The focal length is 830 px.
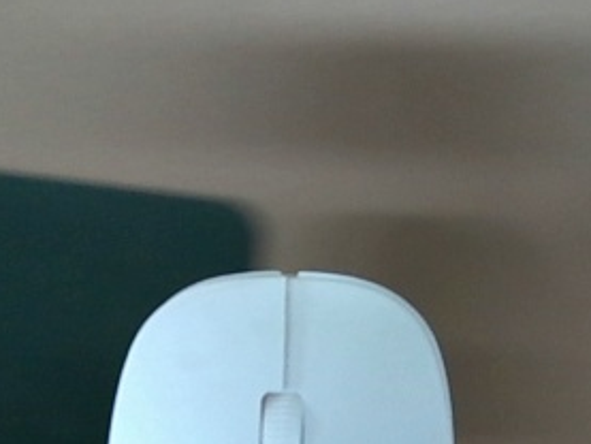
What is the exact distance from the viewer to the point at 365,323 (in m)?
0.14

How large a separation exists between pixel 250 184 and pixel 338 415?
123mm

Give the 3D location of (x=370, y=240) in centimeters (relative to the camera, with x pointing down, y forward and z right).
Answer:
(0.6, 24.9, 2.3)

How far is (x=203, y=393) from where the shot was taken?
0.14 m

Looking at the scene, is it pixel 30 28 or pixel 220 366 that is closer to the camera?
pixel 220 366

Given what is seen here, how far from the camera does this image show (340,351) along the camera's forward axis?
138 millimetres

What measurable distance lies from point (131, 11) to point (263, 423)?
14.6 centimetres

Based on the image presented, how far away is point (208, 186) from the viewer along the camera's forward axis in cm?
25.1

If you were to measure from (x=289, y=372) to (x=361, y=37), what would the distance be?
12.4cm

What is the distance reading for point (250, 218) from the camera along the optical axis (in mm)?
252

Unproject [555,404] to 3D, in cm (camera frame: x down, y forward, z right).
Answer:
(5.8, 25.6, 8.3)

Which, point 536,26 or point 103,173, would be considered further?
point 103,173

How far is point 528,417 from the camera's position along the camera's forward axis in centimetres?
25.9

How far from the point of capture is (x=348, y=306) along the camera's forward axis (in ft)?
0.46

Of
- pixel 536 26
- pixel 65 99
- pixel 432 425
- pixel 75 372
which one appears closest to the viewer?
pixel 432 425

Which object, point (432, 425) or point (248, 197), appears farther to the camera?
point (248, 197)

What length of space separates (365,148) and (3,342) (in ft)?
0.44

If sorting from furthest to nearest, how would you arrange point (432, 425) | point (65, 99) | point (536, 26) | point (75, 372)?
point (75, 372) → point (65, 99) → point (536, 26) → point (432, 425)

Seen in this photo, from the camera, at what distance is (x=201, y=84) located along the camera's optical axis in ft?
0.80

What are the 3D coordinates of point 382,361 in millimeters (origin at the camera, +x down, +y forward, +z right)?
(24, 138, 15)

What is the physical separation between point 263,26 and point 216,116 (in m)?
0.03

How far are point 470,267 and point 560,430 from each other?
0.06 metres

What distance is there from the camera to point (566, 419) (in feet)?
0.84
